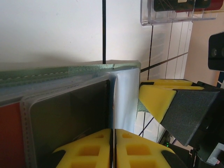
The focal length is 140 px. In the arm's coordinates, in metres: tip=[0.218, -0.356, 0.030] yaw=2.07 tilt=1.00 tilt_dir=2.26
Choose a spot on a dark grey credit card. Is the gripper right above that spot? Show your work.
Dark grey credit card: at (70, 119)
Spot straight below the gripper: (97, 128)
Gap right in the image ≈ -0.023 m
Gap up in the image ≈ 0.019 m
Image right, in the arm's axes = (cos(yaw), sin(yaw)) = (cos(2.07), sin(2.07)) = (-0.479, 0.878)
Image up, in the arm's axes = (-sin(yaw), cos(yaw)) = (-0.878, -0.479)
Move = gap right * image right + gap up * image up = -0.023 * (-0.479, 0.878) + 0.019 * (-0.878, -0.479) = (-0.006, -0.029) m
New position = tip + move = (0.218, -0.356) + (-0.006, -0.029) = (0.212, -0.385) m
Length of the move = sqrt((-0.006)^2 + (-0.029)^2) = 0.030 m
Lined up (within 0.02 m)? 0.030 >= 0.02, so no
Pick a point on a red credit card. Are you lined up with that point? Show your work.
Red credit card: at (10, 137)
Spot straight below the gripper: (97, 128)
Gap right in the image ≈ -0.051 m
Gap up in the image ≈ 0.026 m (measured parallel to the ground, though from here the point appears below the landing spot)
Image right, in the arm's axes = (cos(yaw), sin(yaw)) = (cos(2.07), sin(2.07)) = (-0.479, 0.878)
Image up, in the arm's axes = (-sin(yaw), cos(yaw)) = (-0.878, -0.479)
Move = gap right * image right + gap up * image up = -0.051 * (-0.479, 0.878) + 0.026 * (-0.878, -0.479) = (0.002, -0.057) m
New position = tip + move = (0.218, -0.356) + (0.002, -0.057) = (0.220, -0.413) m
Length of the move = sqrt(0.002^2 + (-0.057)^2) = 0.057 m
Lined up (within 0.02 m)? 0.057 >= 0.02, so no
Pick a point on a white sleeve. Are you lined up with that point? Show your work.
White sleeve: at (124, 98)
Spot straight below the gripper: (97, 128)
Gap right in the image ≈ 0.033 m
Gap up in the image ≈ 0.013 m
Image right, in the arm's axes = (cos(yaw), sin(yaw)) = (cos(2.07), sin(2.07)) = (-0.479, 0.878)
Image up, in the arm's axes = (-sin(yaw), cos(yaw)) = (-0.878, -0.479)
Move = gap right * image right + gap up * image up = 0.033 * (-0.479, 0.878) + 0.013 * (-0.878, -0.479) = (-0.027, 0.023) m
New position = tip + move = (0.218, -0.356) + (-0.027, 0.023) = (0.191, -0.333) m
Length of the move = sqrt((-0.027)^2 + 0.023^2) = 0.035 m
Lined up (within 0.02 m)? 0.035 >= 0.02, so no
